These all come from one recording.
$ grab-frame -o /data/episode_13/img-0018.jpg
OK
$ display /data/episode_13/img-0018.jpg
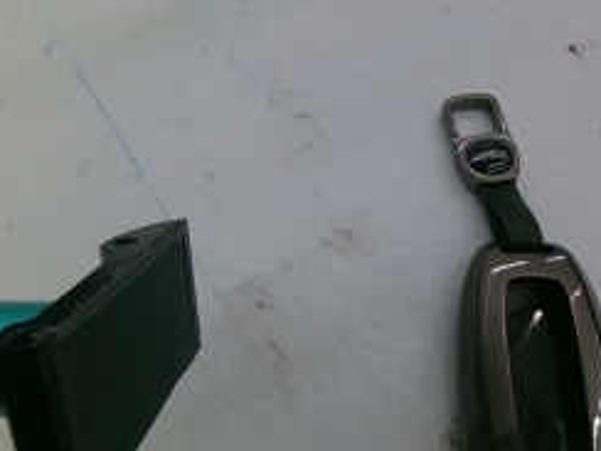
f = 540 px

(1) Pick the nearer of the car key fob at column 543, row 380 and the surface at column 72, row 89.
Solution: car key fob at column 543, row 380
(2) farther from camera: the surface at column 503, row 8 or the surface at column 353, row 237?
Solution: surface at column 503, row 8
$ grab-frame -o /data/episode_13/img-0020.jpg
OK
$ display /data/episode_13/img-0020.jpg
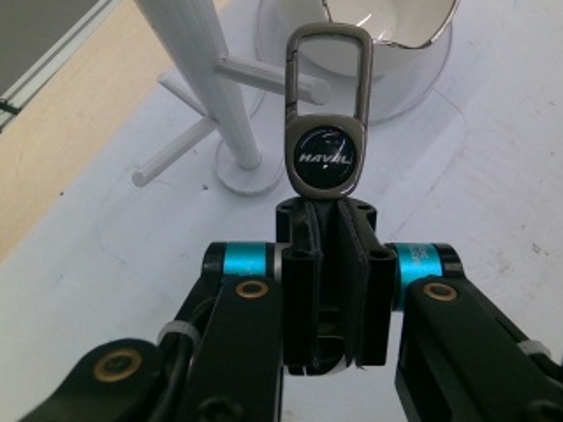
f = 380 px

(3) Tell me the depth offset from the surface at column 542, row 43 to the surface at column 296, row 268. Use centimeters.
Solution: -25.4
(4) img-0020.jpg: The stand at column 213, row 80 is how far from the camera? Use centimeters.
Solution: 15.7
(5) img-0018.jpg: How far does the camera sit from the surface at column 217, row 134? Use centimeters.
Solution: 20.7
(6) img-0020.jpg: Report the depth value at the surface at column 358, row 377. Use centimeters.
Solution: 30.5
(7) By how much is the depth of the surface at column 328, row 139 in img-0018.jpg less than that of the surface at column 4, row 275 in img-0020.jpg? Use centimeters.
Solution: 11.5
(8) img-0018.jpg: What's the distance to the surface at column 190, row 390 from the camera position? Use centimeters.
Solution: 15.8
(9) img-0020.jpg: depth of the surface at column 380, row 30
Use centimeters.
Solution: 32.5
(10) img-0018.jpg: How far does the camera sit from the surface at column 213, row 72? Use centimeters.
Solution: 22.5
